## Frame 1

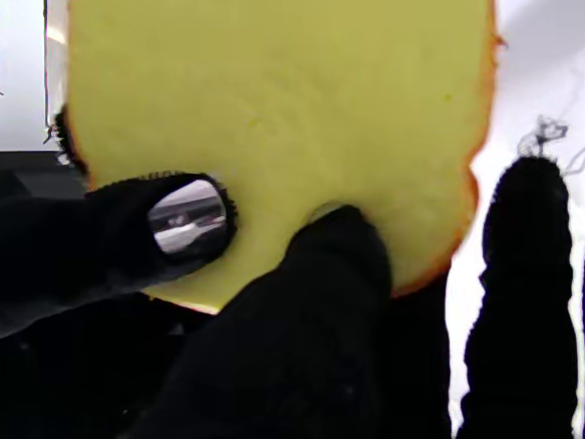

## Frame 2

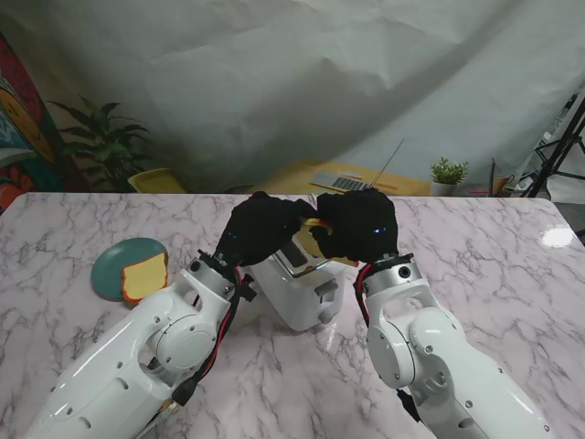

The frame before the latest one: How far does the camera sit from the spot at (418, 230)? That's 119 mm.
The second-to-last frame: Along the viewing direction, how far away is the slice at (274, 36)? Roughly 120 mm from the viewpoint.
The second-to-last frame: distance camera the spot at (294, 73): The depth is 119 mm.
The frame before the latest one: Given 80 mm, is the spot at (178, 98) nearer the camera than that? No.
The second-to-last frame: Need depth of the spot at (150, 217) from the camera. It's 115 mm away.
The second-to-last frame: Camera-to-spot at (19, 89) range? Maybe 4062 mm.
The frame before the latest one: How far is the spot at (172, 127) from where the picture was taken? The spot at (172, 127) sits about 132 mm away.
